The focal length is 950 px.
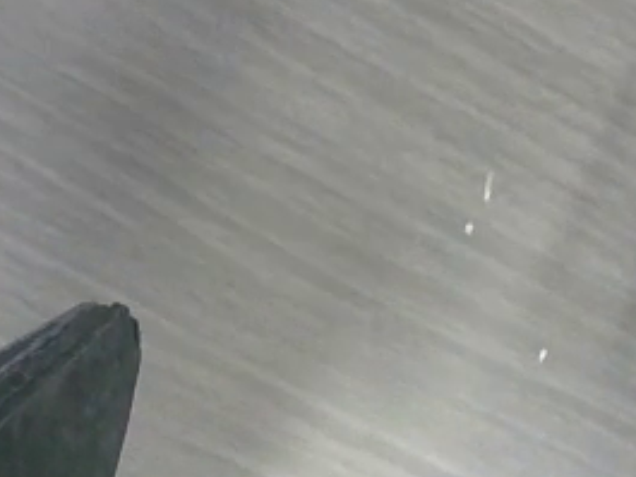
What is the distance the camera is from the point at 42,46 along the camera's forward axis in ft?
1.14

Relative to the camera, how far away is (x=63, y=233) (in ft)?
1.13

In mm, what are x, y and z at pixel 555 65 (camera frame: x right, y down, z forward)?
(93, -67, 359)

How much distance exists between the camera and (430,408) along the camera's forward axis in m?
0.35

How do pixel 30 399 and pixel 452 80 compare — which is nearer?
pixel 30 399

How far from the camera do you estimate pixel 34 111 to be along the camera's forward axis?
348 mm

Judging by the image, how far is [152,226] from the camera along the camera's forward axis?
1.139 ft

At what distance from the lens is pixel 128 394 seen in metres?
0.15

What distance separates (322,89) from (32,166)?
0.351 ft

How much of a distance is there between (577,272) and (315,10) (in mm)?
141

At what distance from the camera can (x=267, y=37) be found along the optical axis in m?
0.35

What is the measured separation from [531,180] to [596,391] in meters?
0.08

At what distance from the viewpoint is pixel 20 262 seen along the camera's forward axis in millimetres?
344

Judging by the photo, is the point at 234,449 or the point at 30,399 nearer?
the point at 30,399

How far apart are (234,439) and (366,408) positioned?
1.90 inches

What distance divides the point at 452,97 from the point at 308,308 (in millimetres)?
96

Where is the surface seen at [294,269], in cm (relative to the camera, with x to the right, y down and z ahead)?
(-0.8, 1.1, 34.9)

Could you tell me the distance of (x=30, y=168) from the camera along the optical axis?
1.136 ft

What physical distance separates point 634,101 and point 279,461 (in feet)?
0.63

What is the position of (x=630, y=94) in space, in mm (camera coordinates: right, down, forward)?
(123, -57, 359)

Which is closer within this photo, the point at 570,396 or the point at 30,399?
the point at 30,399
